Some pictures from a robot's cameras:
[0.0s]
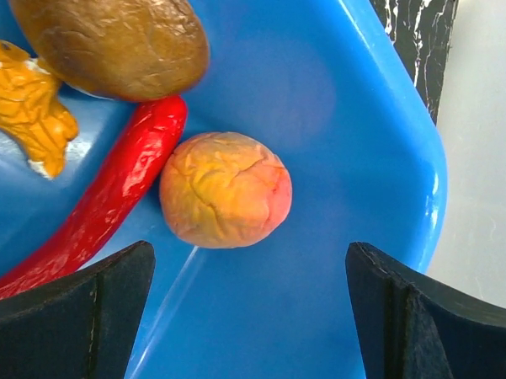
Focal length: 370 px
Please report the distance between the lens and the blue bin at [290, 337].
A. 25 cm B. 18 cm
B. 18 cm
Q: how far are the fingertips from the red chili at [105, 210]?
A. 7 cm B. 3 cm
A. 7 cm
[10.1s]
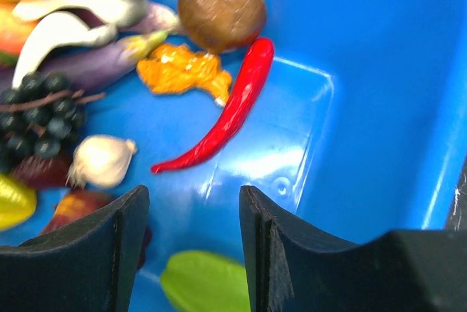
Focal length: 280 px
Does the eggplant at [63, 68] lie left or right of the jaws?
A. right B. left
B. left
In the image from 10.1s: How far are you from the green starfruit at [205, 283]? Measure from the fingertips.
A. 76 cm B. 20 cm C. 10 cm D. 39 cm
C. 10 cm
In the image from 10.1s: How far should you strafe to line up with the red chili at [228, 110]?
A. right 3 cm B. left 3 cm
A. right 3 cm
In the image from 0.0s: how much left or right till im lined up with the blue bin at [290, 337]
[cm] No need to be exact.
Right 2 cm.
